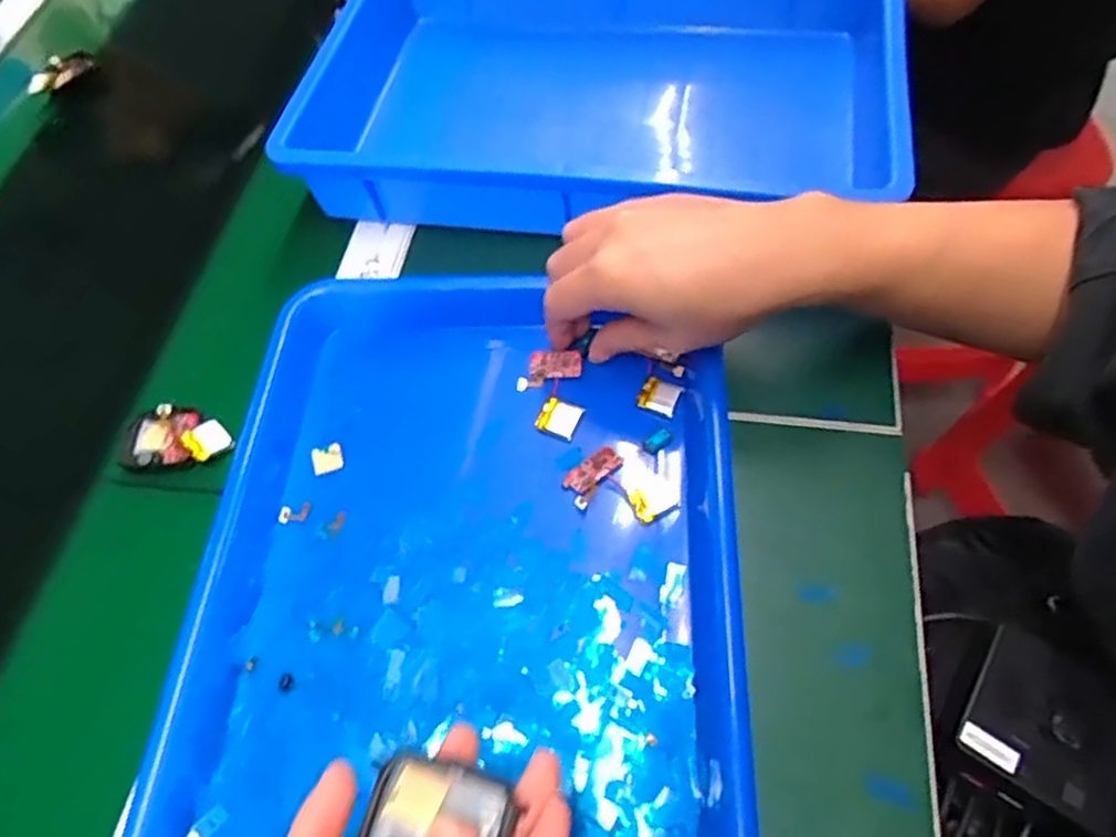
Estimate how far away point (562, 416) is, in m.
0.39
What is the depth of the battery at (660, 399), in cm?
39.1
